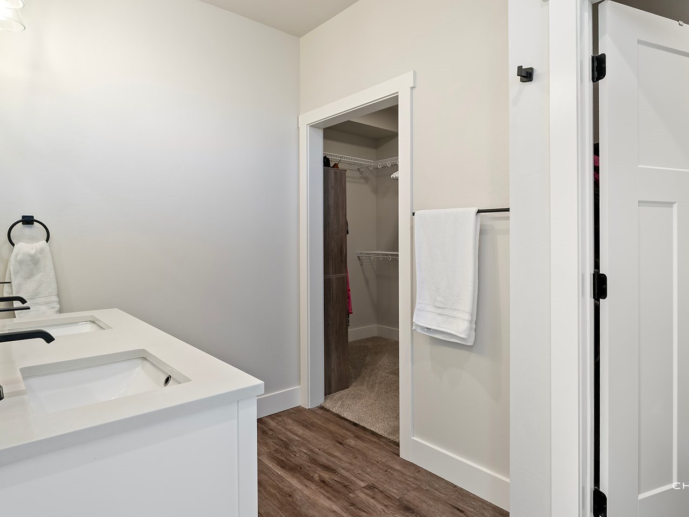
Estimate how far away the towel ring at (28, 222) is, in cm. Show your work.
Opposite edges: (7, 231), (49, 231)
Actual span ~ 20.5 cm
Span in pixels = 49 - 7 = 42 px
Focal length ~ 410 px
Depth = focal length * actual span / span in pixels = 410 * 20.5 / 42 = 200.1 cm
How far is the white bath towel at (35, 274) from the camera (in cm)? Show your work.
Opposite edges: (33, 242), (33, 316)
Actual span ~ 35.0 cm
Span in pixels = 316 - 242 = 74 px
Depth = focal length * actual span / span in pixels = 410 * 35.0 / 74 = 193.9 cm
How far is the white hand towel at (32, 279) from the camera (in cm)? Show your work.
Opposite edges: (32, 243), (32, 316)
Actual span ~ 34.9 cm
Span in pixels = 316 - 243 = 73 px
Depth = focal length * actual span / span in pixels = 410 * 34.9 / 73 = 196.0 cm
